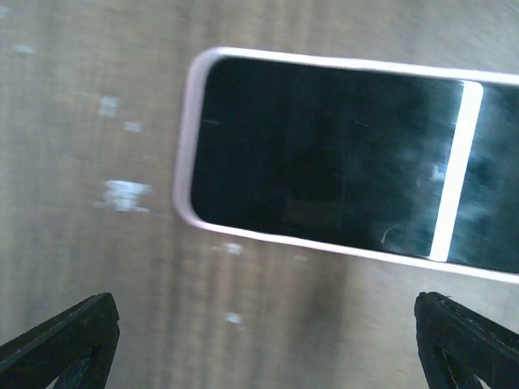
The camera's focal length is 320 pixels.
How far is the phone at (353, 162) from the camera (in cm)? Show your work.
Real span ≈ 8.2 cm
Edge pixels: (343, 253), (365, 60)
Span in the image = √((365 - 343)² + (253 - 60)²) = 194 px
Depth = focal length × real span / span in the image = 320 × 8.2 / 194 = 13.5 cm
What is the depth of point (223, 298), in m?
0.147
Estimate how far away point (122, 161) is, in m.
0.150
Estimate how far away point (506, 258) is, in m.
0.127
